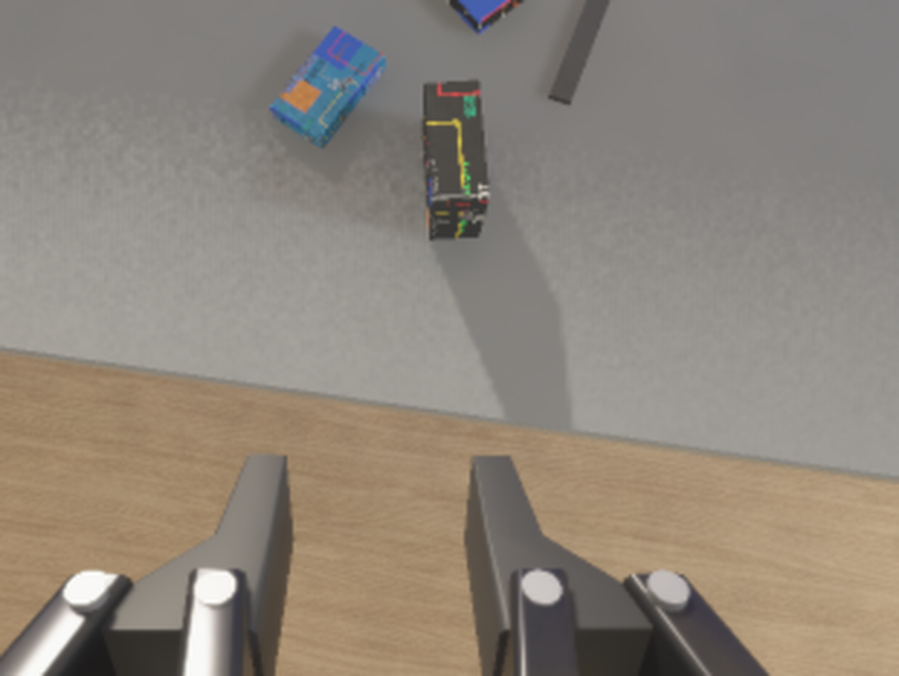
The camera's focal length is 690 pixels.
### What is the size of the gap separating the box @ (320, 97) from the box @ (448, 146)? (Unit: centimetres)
Approximately 4.3 cm.

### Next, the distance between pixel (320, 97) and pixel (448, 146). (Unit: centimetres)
Approximately 9.7 cm.

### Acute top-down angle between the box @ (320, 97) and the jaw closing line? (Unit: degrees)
Approximately 55°.

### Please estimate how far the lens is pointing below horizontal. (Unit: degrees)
Approximately 79°.

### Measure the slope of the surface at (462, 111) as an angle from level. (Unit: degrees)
Approximately 0°.

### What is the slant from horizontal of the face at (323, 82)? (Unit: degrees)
Approximately 0°.

